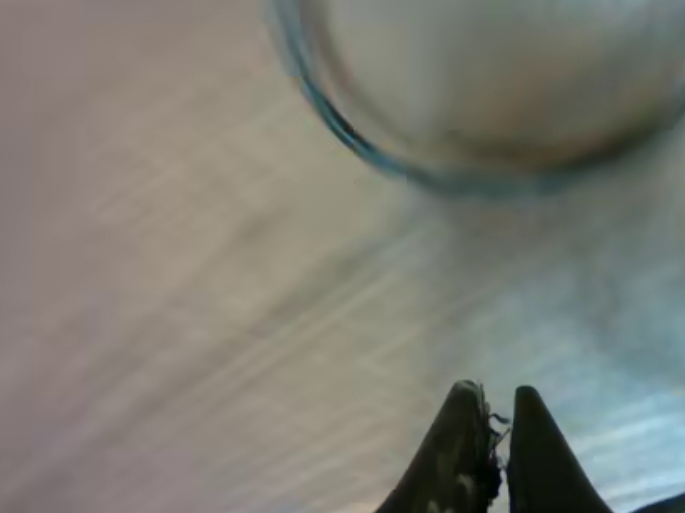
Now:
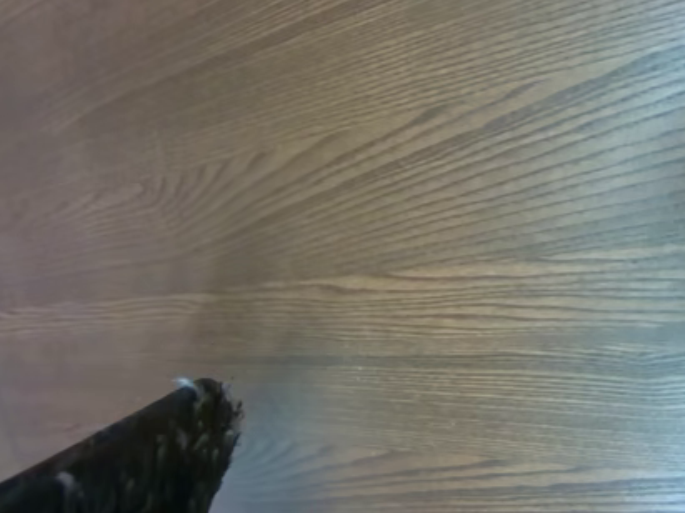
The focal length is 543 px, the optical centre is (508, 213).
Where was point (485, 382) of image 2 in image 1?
out of view
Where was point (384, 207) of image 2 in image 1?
[222, 434]
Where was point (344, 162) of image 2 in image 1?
[98, 379]
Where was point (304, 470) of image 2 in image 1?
out of view
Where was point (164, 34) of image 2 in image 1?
out of view
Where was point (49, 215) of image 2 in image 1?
out of view
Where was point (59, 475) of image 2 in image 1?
on the gripper
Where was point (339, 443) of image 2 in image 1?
out of view
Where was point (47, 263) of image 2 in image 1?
out of view
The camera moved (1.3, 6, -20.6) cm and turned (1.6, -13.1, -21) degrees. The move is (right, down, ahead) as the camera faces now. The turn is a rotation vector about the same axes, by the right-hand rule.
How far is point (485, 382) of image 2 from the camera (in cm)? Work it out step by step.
Same point in image 1: out of view, so can't triangulate
Estimated depth ~ 42.5 cm
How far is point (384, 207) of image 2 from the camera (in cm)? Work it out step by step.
Same point in image 1: (222, 434)
Lens distortion: small
Corrected for the turn = (222, 434) rotated by (-1.6, 13.1, 21) degrees = (307, 343)
Parallax in y = 343 - 207 = 136 px
Pixels from centre = 343 - 213 = 130 px
Depth = (focal length * move down - pixels from centre * move ahead) / parallax = (543 * 6 - 130 * (-20.6)) / 136 = (3258 - (-2678)) / 136 = 5936 / 136 = 43.6 cm
